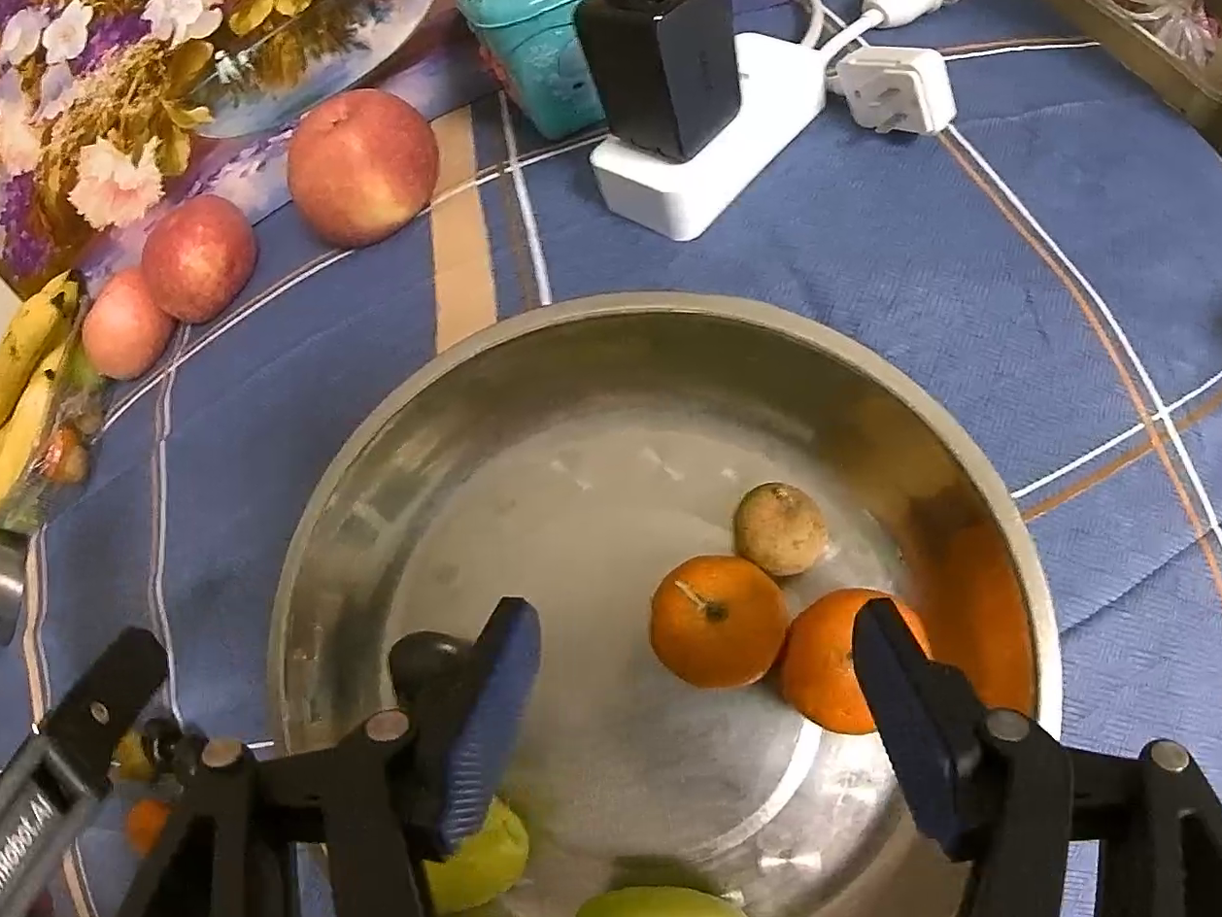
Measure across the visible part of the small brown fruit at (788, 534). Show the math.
Real size ≈ 2.8 cm
Opposite edges: (740, 502), (824, 558)
Apparent size = √((824 - 740)² + (558 - 502)²) = 101 px
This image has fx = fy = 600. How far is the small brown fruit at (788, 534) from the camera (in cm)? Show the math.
Distance from the camera = focal length · real size / apparent size = 600 · 2.8 / 101 = 16.6 cm
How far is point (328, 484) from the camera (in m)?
0.17
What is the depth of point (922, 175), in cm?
22.2
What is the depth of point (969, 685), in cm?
7.9
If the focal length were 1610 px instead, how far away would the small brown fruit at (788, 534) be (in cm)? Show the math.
Distance from the camera = focal length · real size / apparent size = 1610 · 2.8 / 101 = 44.6 cm
